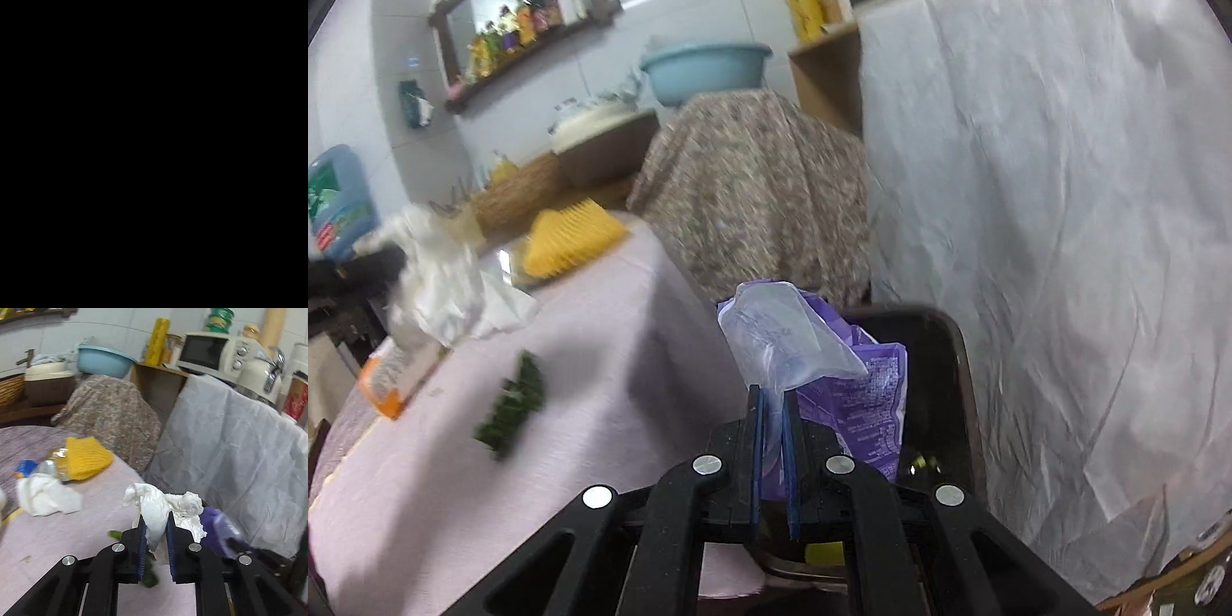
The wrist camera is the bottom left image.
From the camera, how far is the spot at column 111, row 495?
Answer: The spot at column 111, row 495 sits about 26.8 centimetres away.
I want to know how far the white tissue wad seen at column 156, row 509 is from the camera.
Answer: I'd say 11.1 centimetres.
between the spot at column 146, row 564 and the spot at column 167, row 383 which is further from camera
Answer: The spot at column 167, row 383 lies farther out.
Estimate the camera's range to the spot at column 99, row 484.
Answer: 28.3 centimetres, roughly.
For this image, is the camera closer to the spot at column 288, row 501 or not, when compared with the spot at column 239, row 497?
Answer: Yes
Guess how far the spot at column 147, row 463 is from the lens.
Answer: Around 106.0 centimetres.
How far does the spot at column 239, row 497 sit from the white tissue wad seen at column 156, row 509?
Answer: Around 45.4 centimetres, point to point.
